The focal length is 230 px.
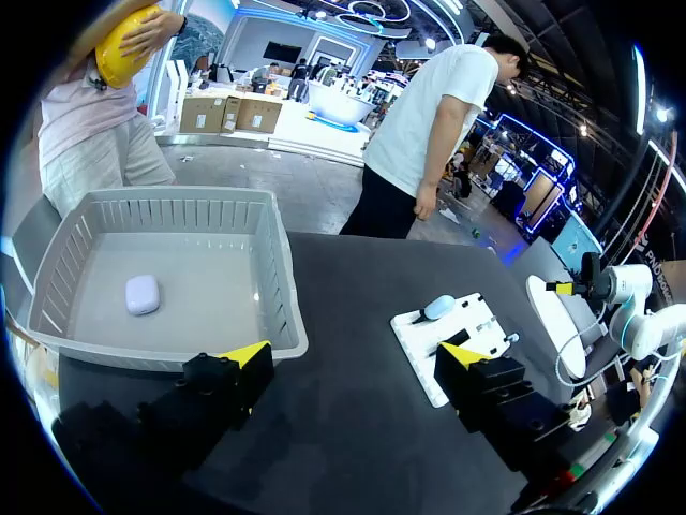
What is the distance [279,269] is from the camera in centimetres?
23.3

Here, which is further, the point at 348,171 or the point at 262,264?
the point at 348,171

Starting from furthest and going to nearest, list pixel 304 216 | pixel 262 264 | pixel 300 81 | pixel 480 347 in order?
1. pixel 300 81
2. pixel 304 216
3. pixel 480 347
4. pixel 262 264

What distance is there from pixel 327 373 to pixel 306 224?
4.815ft

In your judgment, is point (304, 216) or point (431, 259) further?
point (304, 216)

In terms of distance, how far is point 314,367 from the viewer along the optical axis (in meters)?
0.230

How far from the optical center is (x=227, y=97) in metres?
1.669

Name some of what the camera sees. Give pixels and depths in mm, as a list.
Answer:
- box (161, 215): 234 mm

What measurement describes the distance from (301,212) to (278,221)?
1.500 m

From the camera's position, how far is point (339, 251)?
1.267 ft

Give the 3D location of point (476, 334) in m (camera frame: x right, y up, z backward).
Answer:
(0.243, -0.141, -0.383)

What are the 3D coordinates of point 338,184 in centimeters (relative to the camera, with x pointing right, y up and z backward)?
(-16.2, 83.9, -230.4)

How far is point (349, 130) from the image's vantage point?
365.5 centimetres

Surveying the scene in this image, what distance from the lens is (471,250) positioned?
68.0 centimetres

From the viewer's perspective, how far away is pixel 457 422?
0.236 meters

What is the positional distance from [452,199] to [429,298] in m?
3.588

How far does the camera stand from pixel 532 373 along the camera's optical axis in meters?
0.375

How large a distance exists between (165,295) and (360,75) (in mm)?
5683
